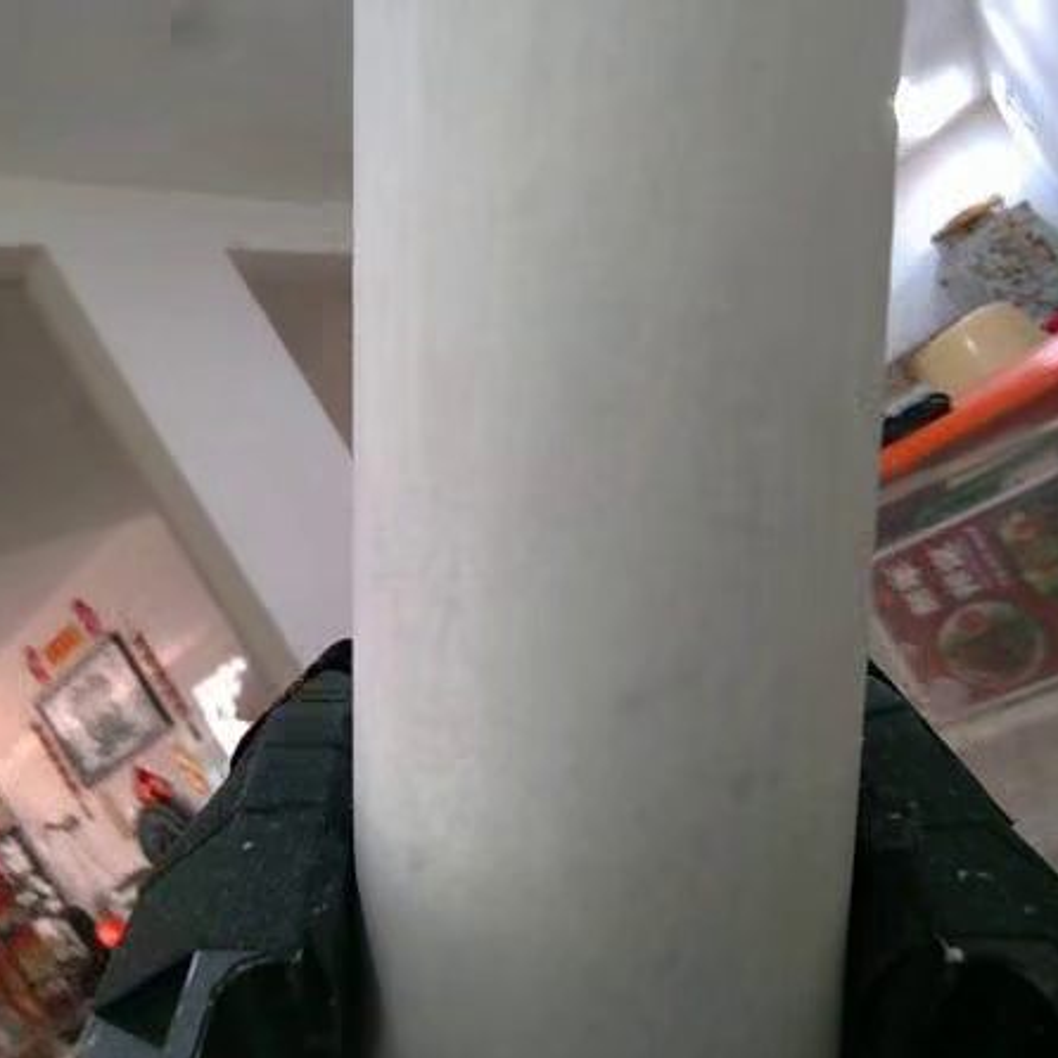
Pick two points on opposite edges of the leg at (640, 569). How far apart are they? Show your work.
Physical span ≈ 3.3 cm
Opposite edges: (354, 569), (867, 569)
Apparent span = 867 − 354 = 513 px
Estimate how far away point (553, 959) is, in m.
0.06
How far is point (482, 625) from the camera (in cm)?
5.7
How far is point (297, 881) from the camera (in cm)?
6.1
